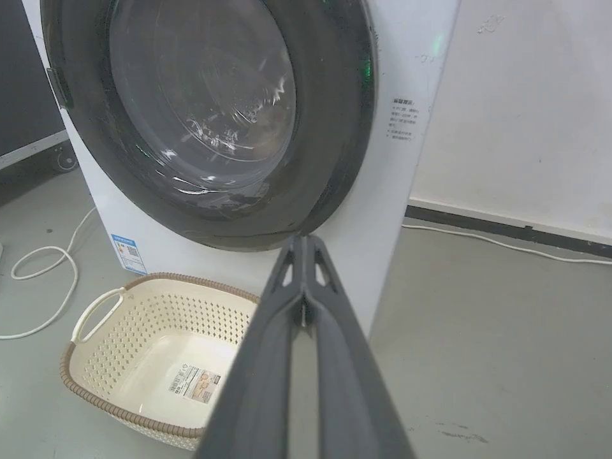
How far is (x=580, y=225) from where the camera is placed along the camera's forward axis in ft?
2.930

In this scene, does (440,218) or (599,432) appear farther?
(440,218)

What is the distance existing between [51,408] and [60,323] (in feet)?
0.667

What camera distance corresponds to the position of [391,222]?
442 millimetres

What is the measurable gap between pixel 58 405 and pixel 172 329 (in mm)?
229

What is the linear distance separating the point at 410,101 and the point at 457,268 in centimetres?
65.2

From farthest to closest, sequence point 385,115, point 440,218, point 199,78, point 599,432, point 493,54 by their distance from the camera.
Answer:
point 440,218, point 493,54, point 599,432, point 199,78, point 385,115

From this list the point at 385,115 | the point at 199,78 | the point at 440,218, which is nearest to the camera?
the point at 385,115

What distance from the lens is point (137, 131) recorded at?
50.6 centimetres

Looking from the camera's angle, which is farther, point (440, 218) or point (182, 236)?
point (440, 218)

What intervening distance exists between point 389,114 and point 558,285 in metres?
0.787

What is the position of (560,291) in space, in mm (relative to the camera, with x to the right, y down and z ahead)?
(662, 160, 807)

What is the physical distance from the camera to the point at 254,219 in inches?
18.82

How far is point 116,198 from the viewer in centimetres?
61.2

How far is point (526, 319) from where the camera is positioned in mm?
733

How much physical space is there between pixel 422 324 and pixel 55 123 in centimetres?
140.8

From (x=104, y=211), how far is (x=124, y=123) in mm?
253

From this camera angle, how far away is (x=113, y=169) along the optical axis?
52.1 centimetres

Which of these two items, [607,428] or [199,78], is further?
[607,428]

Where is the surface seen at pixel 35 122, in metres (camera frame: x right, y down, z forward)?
(-0.963, -0.380, 1.035)

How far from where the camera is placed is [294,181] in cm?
41.8

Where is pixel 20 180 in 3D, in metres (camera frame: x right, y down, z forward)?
(-1.161, -0.198, 1.185)

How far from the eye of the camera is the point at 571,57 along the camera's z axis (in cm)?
69.0
